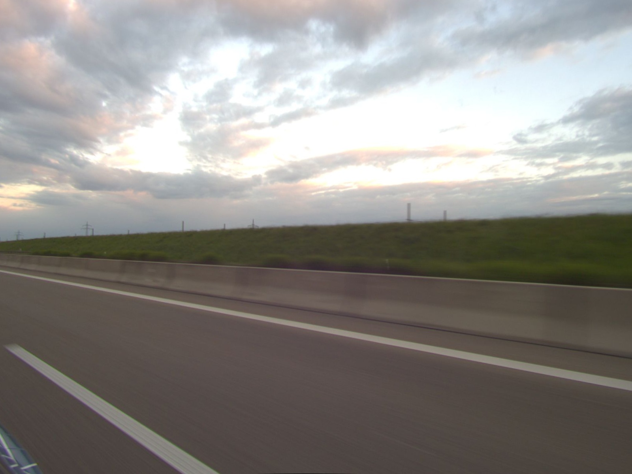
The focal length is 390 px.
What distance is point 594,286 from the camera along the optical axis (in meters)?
5.26

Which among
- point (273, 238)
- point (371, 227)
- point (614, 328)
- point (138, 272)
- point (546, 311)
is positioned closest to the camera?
point (614, 328)

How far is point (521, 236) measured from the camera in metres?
28.4

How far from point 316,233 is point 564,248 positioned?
76.0 ft

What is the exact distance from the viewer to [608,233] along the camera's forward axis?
25213mm

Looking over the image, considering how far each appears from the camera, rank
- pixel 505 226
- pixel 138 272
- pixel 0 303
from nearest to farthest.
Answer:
pixel 0 303
pixel 138 272
pixel 505 226

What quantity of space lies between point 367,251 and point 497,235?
1053 centimetres

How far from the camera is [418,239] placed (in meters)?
33.1

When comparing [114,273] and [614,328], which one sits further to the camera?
[114,273]

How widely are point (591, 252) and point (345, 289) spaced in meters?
23.0

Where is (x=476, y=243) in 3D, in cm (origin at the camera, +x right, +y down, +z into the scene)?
(1203, 49, 2972)

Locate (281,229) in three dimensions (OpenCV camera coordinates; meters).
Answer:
(-4.28, -0.89, 47.98)

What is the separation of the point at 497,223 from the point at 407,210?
84.6 ft

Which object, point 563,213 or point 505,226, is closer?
point 563,213

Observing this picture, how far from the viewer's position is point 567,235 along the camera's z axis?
26.7 m

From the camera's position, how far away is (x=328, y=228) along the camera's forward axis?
140 ft

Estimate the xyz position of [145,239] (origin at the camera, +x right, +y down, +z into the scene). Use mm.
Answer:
(-30019, 342, 69087)

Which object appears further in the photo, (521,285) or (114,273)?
(114,273)

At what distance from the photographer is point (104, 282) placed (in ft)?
49.6

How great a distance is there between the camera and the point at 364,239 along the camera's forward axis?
121 ft

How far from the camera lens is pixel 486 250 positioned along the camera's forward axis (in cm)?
2845

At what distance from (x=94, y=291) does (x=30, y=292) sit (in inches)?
84.6

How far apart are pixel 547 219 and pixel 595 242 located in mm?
4342
